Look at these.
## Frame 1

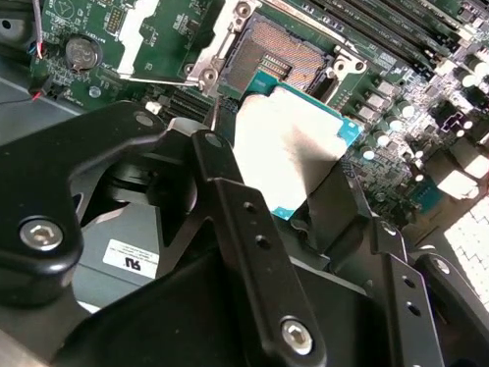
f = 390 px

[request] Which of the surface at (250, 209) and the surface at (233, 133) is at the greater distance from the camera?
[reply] the surface at (233, 133)
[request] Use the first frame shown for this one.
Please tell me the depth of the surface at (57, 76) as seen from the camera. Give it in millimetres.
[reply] 261 mm
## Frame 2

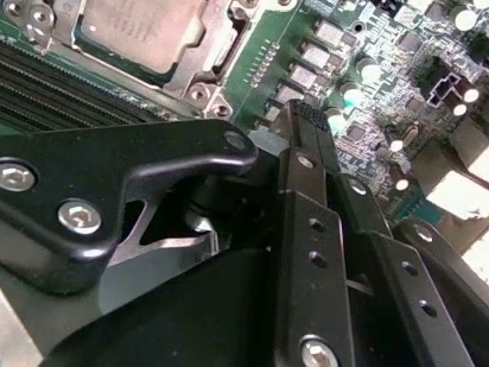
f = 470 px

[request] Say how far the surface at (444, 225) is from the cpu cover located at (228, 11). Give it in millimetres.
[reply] 138 mm
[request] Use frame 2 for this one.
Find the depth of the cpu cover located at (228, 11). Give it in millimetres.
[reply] 182 mm
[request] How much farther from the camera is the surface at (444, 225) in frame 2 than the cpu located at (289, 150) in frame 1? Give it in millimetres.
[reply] 71 mm
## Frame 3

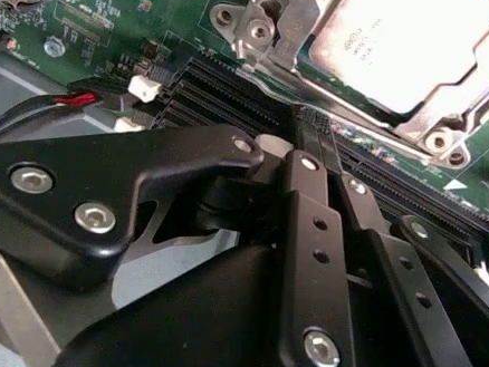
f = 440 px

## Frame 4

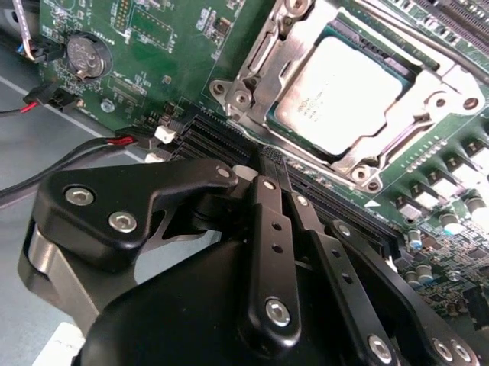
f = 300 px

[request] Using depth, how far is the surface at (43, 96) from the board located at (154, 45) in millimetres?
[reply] 68 mm
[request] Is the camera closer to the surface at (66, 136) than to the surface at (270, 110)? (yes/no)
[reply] no
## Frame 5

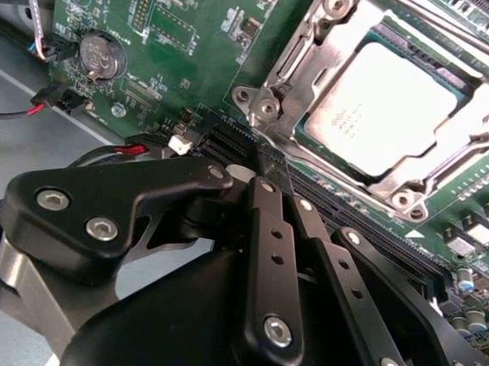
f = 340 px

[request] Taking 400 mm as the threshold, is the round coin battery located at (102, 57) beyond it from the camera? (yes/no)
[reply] no
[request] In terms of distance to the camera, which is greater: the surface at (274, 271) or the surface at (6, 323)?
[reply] the surface at (6, 323)
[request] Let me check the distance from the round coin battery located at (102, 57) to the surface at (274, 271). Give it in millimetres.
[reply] 131 mm
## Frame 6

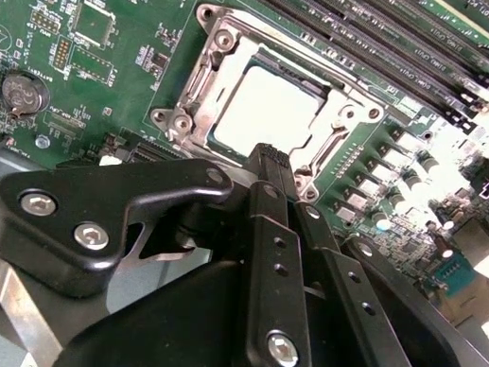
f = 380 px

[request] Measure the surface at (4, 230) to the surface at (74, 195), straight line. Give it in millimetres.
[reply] 16 mm
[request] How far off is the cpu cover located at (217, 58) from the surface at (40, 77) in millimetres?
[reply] 93 mm
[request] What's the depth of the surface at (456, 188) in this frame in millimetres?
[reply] 212 mm
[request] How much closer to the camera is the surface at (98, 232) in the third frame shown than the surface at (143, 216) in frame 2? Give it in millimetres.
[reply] 29 mm
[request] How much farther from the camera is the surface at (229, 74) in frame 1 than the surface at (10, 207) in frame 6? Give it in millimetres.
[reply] 182 mm
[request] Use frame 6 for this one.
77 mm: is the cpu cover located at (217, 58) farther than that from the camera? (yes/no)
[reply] yes
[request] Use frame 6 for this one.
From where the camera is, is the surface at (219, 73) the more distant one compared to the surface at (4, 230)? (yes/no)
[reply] yes
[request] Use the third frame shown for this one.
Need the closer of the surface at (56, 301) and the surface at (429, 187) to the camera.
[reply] the surface at (56, 301)
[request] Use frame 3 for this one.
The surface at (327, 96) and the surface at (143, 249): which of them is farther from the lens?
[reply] the surface at (327, 96)
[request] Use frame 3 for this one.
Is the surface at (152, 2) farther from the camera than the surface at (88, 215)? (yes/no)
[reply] yes
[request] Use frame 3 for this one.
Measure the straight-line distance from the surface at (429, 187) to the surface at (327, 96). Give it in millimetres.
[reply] 57 mm
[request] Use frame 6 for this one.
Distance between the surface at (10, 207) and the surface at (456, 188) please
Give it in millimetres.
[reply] 217 mm
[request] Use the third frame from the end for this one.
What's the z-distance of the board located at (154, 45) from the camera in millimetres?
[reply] 144 mm
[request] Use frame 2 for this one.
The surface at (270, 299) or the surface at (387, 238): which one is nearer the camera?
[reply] the surface at (270, 299)
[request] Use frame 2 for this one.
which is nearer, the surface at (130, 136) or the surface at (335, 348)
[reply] the surface at (335, 348)
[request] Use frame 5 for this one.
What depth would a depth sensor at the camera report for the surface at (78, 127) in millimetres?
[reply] 182 mm
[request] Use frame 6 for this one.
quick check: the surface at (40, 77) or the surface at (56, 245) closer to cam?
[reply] the surface at (56, 245)
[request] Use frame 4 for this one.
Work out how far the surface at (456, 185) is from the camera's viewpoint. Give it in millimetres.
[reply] 141 mm
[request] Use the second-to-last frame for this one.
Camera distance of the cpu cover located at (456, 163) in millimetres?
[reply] 132 mm
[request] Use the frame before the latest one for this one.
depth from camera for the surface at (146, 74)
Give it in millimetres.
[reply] 160 mm
